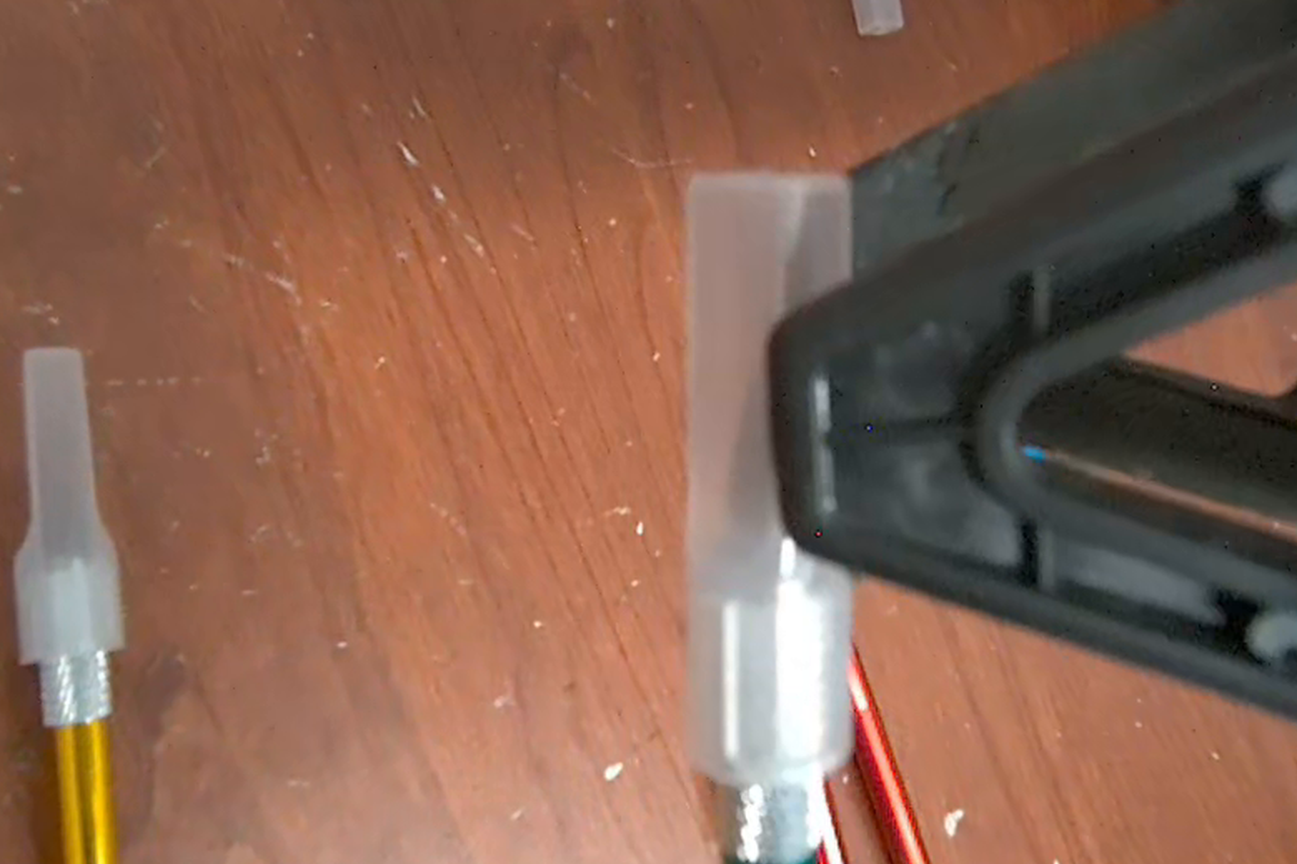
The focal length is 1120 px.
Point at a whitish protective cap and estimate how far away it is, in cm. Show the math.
Location: (64, 566)
Edges: (49, 350), (73, 654)
Apparent size = sqrt((73 - 49)^2 + (654 - 350)^2) = 305 px
True size: about 4.0 cm
Distance from the camera = focal length * true size / apparent size = 1120 * 4.0 / 305 = 14.7 cm
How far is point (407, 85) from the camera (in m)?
0.20
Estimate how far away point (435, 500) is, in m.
0.20
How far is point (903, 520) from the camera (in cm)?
7.7
